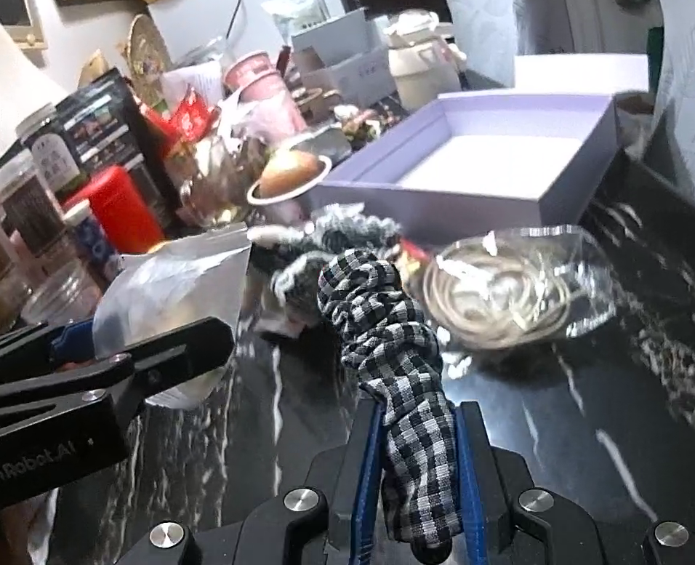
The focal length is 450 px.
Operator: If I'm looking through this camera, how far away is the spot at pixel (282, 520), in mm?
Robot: 69 mm
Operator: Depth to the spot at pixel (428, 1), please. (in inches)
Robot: 131.9 in
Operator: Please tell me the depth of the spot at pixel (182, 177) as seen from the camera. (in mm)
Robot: 528 mm
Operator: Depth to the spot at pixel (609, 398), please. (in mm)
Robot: 200 mm
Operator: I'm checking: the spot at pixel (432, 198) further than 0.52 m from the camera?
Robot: no
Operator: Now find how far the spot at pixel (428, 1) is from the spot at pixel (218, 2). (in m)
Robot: 3.071 m
